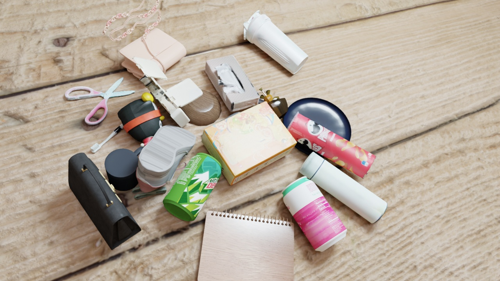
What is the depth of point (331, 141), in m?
0.905
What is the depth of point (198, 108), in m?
0.961
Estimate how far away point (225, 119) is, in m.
0.967
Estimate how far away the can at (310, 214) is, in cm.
85.4
